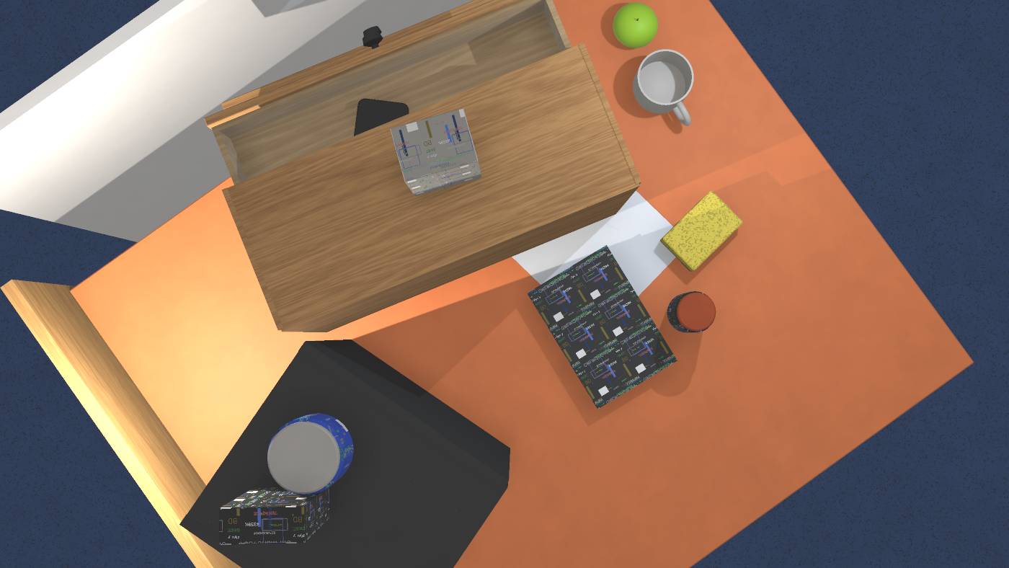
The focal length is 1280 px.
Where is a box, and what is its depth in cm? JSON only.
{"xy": [436, 152], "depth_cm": 148.8}
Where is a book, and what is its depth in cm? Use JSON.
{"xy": [602, 326], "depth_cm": 200.0}
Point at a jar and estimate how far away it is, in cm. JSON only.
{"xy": [691, 312], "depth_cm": 191.3}
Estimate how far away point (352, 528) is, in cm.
157.7
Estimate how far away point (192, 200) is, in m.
2.79
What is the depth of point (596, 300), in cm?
200.2
